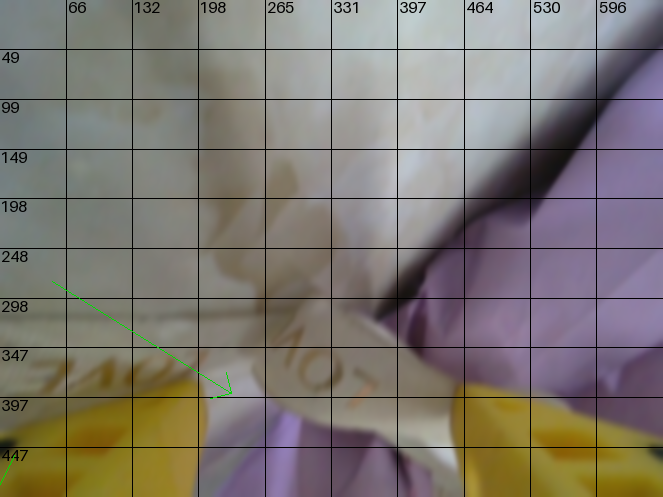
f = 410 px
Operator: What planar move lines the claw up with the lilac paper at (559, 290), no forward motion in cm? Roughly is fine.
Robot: right: 7 cm / up: 1 cm
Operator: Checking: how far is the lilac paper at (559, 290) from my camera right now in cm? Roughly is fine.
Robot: 11 cm
